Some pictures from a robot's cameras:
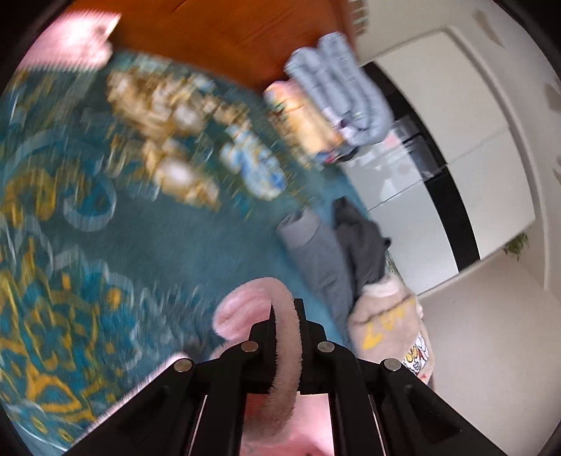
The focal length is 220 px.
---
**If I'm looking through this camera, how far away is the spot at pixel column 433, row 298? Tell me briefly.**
9.7 feet or so.

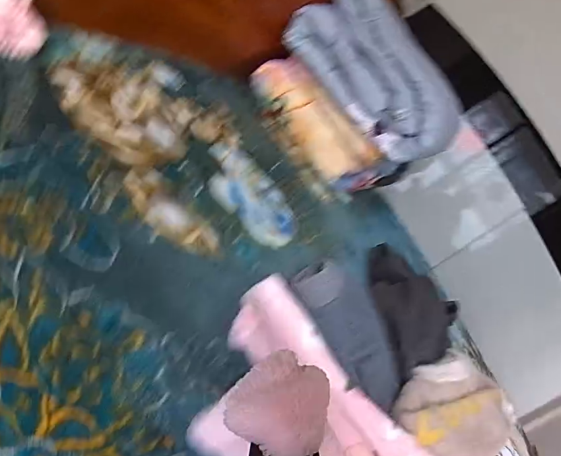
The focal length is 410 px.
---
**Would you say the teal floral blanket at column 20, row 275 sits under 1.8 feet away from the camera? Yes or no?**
yes

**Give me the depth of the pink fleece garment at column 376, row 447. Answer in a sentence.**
It's about 1.2 feet away.

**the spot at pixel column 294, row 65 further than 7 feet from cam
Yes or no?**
no

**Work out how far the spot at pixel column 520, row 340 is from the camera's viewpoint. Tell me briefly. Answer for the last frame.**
About 6.0 feet.

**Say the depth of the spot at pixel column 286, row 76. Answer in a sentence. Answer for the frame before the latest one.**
The depth is 2.4 feet.

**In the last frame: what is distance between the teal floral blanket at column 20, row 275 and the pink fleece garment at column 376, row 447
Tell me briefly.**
Around 1.2 feet.

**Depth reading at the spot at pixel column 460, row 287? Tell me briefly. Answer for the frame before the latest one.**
8.5 feet from the camera.

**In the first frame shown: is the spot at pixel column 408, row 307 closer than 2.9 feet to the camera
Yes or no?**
yes

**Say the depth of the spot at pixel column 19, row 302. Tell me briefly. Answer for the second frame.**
0.7 feet from the camera.

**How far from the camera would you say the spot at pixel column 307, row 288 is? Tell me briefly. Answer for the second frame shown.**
About 1.6 feet.

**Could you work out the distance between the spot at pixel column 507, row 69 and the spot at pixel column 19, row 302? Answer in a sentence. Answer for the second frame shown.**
The distance is about 7.0 feet.

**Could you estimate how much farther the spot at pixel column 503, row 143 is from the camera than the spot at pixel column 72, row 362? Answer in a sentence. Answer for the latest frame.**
It's 5.0 feet deeper.

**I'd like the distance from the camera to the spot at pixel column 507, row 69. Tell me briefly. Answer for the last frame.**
Approximately 5.5 feet.

